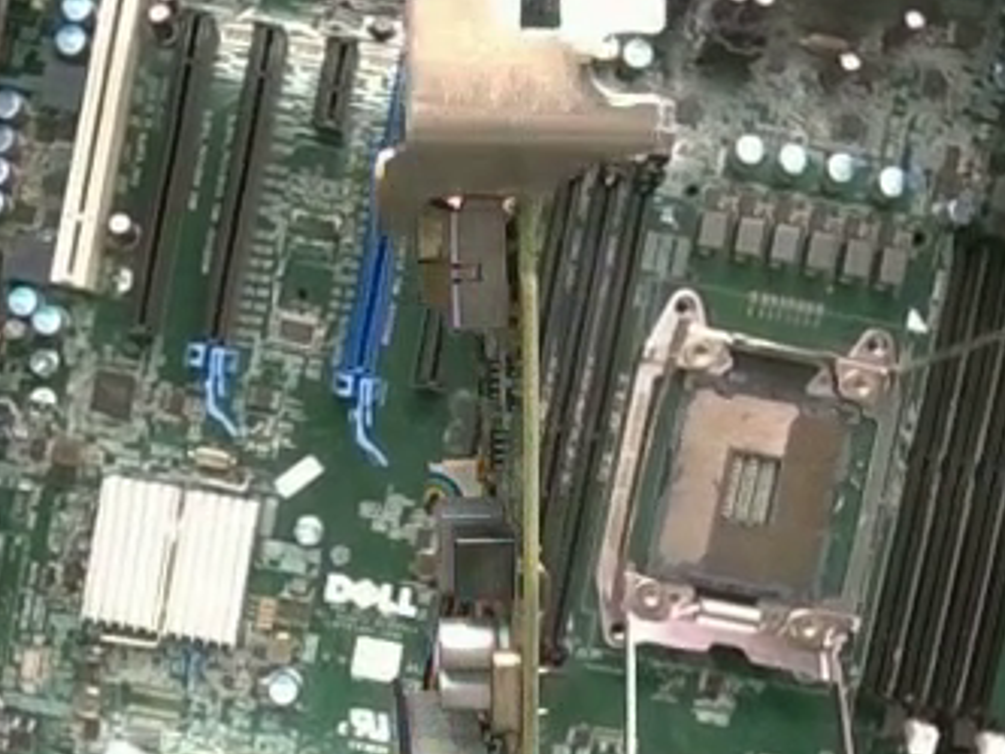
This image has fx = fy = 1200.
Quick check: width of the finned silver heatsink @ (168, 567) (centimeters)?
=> Around 4.3 cm
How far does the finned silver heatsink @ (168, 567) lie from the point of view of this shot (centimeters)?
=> Around 33.2 cm
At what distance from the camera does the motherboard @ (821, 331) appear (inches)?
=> Around 13.4 in
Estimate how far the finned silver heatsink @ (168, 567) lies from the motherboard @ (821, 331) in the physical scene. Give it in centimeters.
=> Around 19.7 cm
